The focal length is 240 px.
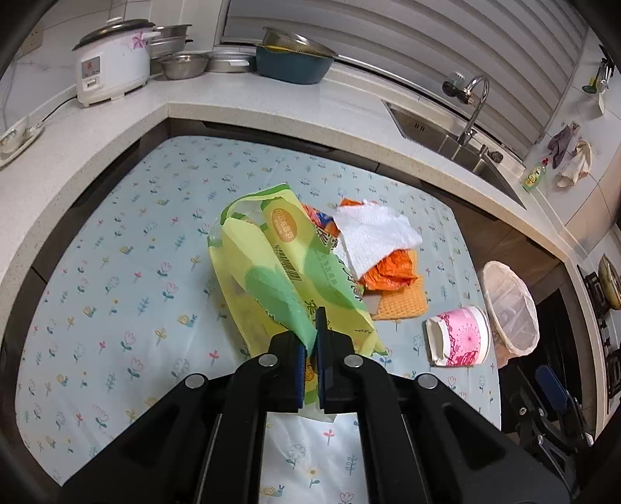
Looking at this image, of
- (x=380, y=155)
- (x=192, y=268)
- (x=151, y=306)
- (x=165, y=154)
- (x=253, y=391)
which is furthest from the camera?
(x=380, y=155)

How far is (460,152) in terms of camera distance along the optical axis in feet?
2.713

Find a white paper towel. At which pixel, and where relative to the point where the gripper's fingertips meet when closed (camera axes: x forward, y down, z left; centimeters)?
(372,236), offset (12.8, -5.1, -6.8)

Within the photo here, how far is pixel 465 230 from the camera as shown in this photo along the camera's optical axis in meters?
0.601

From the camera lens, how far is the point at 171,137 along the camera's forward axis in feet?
1.490

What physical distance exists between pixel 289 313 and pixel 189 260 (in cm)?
21.7

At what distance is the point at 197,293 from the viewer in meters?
0.243

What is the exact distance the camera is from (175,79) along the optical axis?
499 millimetres

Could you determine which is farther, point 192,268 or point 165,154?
point 165,154

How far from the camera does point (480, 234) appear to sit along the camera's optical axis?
23.85 inches

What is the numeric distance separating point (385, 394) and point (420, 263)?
334 millimetres

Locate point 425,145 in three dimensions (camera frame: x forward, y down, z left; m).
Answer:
(0.872, -0.457, -0.491)

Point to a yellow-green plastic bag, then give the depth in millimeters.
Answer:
[280,271], 114 millimeters

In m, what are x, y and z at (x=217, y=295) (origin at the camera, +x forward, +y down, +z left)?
(0.248, 0.048, 0.104)

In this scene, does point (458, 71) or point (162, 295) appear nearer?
point (162, 295)

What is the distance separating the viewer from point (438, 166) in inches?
18.89

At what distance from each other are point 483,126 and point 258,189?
118.7 cm

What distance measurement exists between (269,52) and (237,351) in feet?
2.541

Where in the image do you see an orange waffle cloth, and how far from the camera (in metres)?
[403,302], 0.282 metres

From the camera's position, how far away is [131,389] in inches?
6.17
